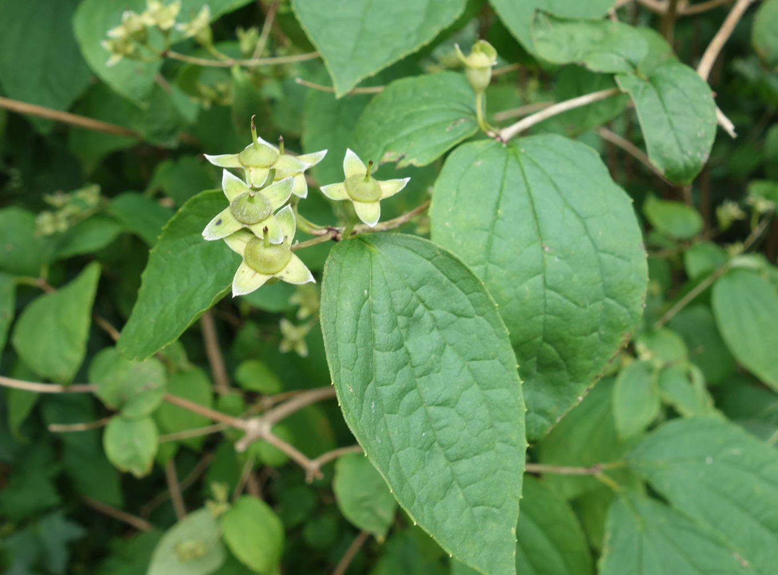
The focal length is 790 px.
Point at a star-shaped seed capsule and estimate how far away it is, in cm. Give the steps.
Pixel: (269, 160)
Opposite edges: (205, 154), (314, 165)
Apparent size = sqrt((314 - 205)^2 + (165 - 154)^2) = 110 px
Physical size: about 2.1 cm
Distance = focal length * physical size / apparent size = 790 * 2.1 / 110 = 15.1 cm
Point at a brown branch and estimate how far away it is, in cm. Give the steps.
Pixel: (554, 111)
Opposite edges: (499, 134), (617, 88)
Apparent size = sqrt((617 - 499)^2 + (134 - 88)^2) = 127 px
Physical size: about 3.2 cm
Distance = focal length * physical size / apparent size = 790 * 3.2 / 127 = 19.9 cm
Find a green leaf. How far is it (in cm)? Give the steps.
Pixel: (546, 258)
Opposite edges: (506, 146), (590, 384)
Apparent size = sqrt((590 - 506)^2 + (384 - 146)^2) = 252 px
Physical size: about 5.4 cm
Distance = focal length * physical size / apparent size = 790 * 5.4 / 252 = 16.9 cm
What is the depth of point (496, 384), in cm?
15.2
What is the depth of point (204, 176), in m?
0.291
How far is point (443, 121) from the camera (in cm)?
18.5
